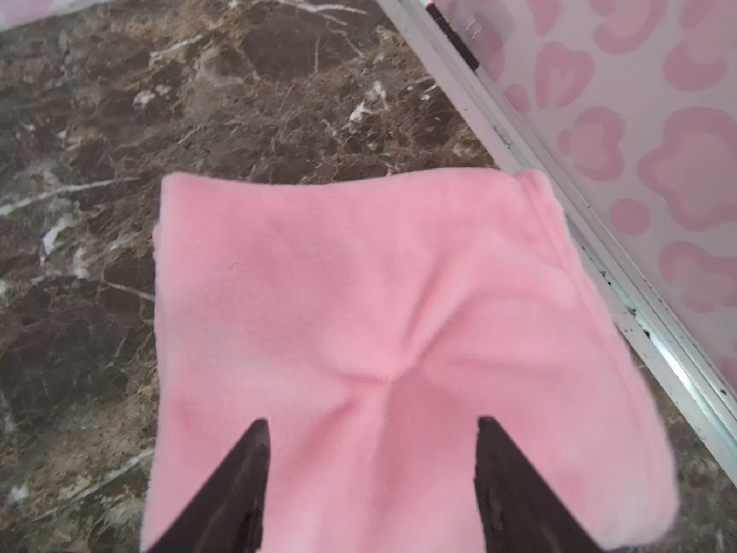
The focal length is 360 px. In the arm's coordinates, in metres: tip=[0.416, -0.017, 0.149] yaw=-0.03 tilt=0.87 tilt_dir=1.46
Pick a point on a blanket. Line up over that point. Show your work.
Blanket: at (363, 272)
Where the gripper would land: (355, 419)
Offset right in the image: about 0.003 m
Offset up in the image: about 0.074 m
Image right, in the arm's axes = (cos(yaw), sin(yaw)) = (cos(-0.03), sin(-0.03)) = (1.000, -0.030)
Image up, in the arm's axes = (-sin(yaw), cos(yaw)) = (0.030, 1.000)
Move = offset right * image right + offset up * image up = 0.003 * (1.000, -0.030) + 0.074 * (0.030, 1.000) = (0.005, 0.074) m
Goal = tip + move = (0.416, -0.017) + (0.005, 0.074) = (0.421, 0.057) m
Length of the move = sqrt(0.005^2 + 0.074^2) = 0.074 m
Lined up to begin with (within 0.02 m)? 0.074 >= 0.02, so no
